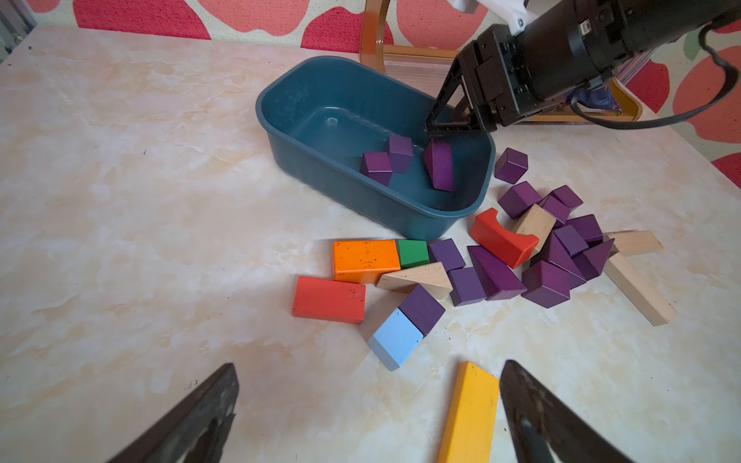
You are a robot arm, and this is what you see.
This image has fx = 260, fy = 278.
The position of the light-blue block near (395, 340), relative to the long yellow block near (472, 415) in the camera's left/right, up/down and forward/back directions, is 5.8cm left, 5.2cm up and 0.3cm forward.
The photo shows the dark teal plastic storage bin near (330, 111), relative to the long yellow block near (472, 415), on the left.
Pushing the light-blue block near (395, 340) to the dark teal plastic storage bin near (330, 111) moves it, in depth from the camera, farther
